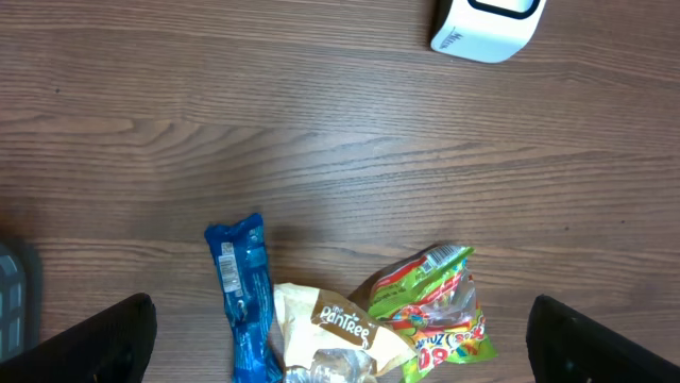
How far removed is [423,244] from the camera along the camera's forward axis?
397mm

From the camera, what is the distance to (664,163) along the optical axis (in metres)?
0.431

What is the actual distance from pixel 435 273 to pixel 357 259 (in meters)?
0.086

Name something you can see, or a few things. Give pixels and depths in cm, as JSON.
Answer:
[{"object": "beige bag", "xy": [340, 330], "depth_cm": 34.4}]

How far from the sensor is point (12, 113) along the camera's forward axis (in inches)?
13.16

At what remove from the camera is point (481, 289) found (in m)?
0.411

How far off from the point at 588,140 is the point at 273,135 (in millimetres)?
375

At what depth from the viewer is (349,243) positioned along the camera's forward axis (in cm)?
38.6

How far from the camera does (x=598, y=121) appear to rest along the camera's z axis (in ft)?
1.360

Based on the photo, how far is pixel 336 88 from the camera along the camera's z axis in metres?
0.373

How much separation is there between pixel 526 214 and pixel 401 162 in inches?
6.61

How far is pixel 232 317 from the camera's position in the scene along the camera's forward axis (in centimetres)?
34.4

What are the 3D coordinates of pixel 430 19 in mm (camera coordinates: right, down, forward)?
(98, -192, 380)

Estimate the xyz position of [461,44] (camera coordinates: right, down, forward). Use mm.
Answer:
(124, -154, 356)

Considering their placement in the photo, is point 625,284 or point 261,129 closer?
point 261,129

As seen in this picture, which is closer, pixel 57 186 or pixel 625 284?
pixel 57 186

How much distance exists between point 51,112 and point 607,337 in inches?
17.68
